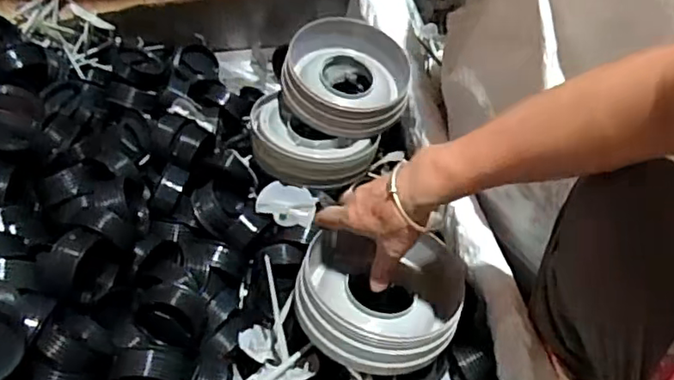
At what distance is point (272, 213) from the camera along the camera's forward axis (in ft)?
2.270

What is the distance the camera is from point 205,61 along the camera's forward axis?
99.3 cm

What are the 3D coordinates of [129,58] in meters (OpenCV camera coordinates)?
(-0.306, -0.197, 0.932)

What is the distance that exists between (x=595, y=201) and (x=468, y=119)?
25.3 centimetres

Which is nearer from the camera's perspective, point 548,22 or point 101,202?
point 548,22

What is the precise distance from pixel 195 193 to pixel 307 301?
8.74 inches

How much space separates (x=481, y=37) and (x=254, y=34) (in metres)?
0.536

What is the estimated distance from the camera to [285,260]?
0.681 meters

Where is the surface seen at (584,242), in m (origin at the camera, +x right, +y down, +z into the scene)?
(0.199, 0.042, 0.472)

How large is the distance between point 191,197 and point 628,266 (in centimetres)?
47.5

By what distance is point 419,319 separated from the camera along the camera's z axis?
596 mm

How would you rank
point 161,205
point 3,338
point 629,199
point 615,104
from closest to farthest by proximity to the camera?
point 615,104
point 629,199
point 3,338
point 161,205

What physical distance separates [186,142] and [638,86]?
0.546 metres

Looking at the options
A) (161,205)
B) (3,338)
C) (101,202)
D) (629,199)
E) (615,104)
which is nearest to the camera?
(615,104)

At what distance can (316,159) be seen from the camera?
0.731 m

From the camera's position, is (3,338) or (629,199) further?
(3,338)

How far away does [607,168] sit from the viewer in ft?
1.355

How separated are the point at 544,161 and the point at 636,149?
6.2 cm

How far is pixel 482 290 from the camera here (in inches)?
24.57

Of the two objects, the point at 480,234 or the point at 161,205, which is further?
the point at 161,205

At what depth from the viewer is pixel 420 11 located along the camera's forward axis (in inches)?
41.92

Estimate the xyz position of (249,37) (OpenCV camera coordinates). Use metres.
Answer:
(-0.149, -0.264, 1.067)

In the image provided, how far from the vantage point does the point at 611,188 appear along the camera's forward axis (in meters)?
0.450
